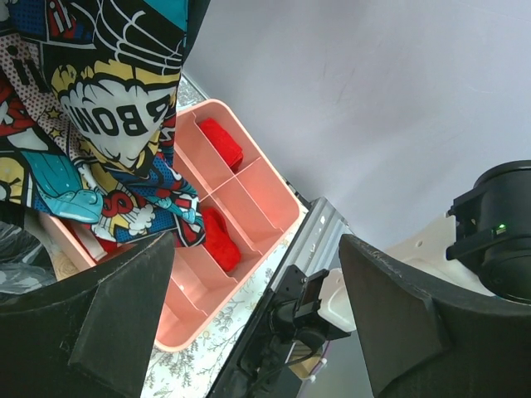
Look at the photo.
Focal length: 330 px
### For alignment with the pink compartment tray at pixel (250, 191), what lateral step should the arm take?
left 0.6 in

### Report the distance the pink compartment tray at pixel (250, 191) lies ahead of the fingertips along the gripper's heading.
approximately 10.6 in

